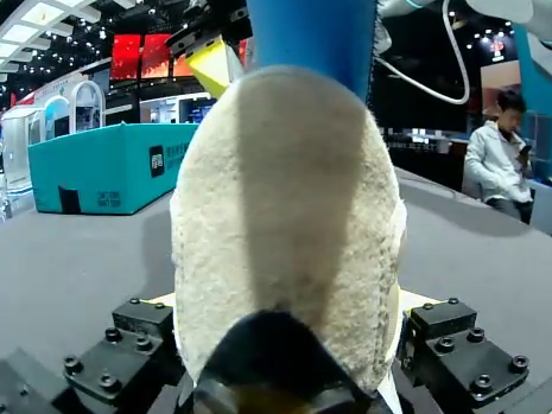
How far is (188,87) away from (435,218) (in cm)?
616.7

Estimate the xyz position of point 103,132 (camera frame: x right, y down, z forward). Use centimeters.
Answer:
(-26.9, -11.0, 30.8)

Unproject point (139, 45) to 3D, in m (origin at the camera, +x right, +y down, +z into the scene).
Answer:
(-3.437, -3.780, 4.470)

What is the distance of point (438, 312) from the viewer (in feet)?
0.21

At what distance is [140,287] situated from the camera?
0.18m

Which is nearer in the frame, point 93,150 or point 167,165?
point 93,150

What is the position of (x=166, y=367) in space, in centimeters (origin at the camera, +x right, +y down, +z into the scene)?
(-3.5, 4.9, 6.1)

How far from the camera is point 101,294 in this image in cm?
16.2

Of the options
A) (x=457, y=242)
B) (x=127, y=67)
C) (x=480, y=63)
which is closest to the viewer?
(x=457, y=242)

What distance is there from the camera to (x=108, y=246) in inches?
9.73

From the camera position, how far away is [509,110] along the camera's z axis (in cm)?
95.9

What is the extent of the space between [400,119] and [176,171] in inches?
100.64

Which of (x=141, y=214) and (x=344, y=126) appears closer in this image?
(x=344, y=126)

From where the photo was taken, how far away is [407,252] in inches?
8.70

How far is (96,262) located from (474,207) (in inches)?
21.30

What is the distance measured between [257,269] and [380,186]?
1.38 inches

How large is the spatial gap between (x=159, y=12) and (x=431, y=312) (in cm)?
695.5

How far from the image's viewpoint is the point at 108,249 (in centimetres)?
24.0

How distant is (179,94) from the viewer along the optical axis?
5.23m

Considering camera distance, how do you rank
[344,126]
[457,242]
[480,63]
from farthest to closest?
[480,63], [457,242], [344,126]

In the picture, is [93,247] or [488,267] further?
[93,247]

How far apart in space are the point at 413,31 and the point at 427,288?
3.37 meters

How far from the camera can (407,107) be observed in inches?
90.10
